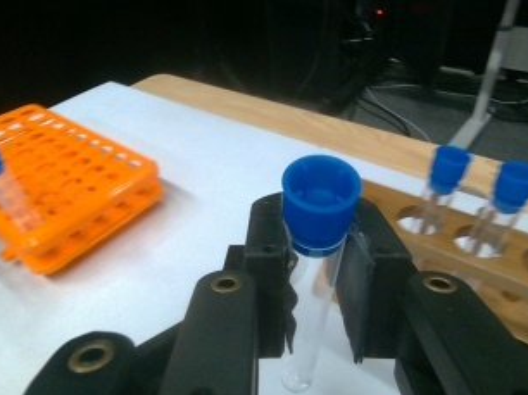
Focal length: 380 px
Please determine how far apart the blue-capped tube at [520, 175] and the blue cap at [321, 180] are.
Measured in 3D, the distance from the blue-capped tube at [520, 175] to the blue cap at [321, 180] is 12.8 cm.
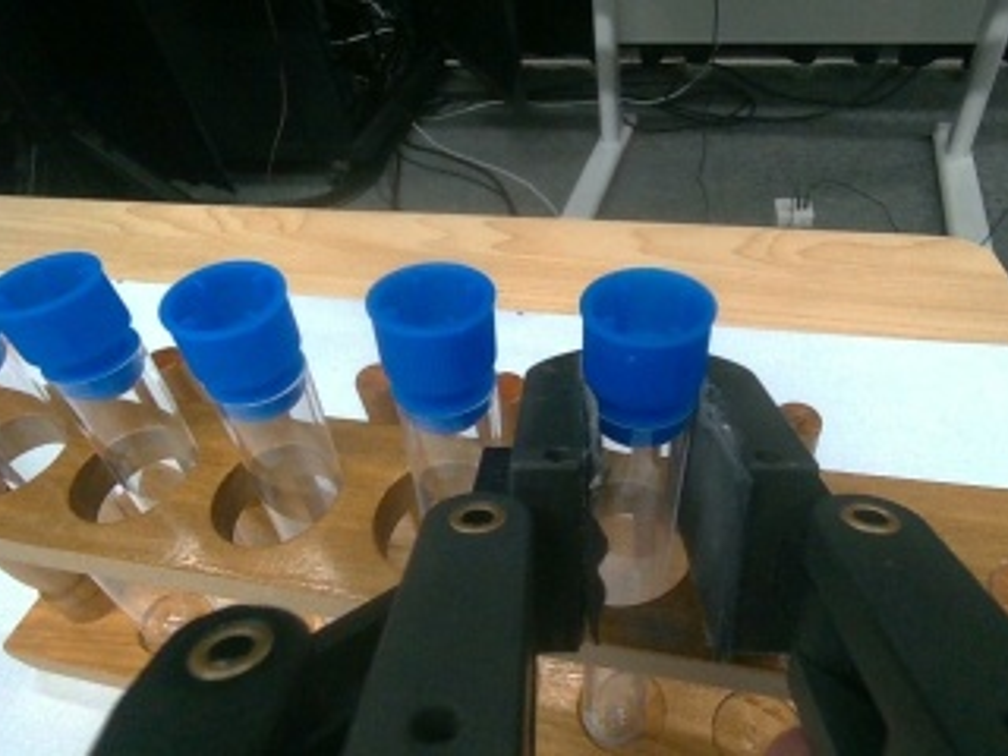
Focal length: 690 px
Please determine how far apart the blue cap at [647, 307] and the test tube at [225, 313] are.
Measured in 3D, the distance from the blue cap at [647, 307] to the test tube at [225, 313] is 5.8 cm.
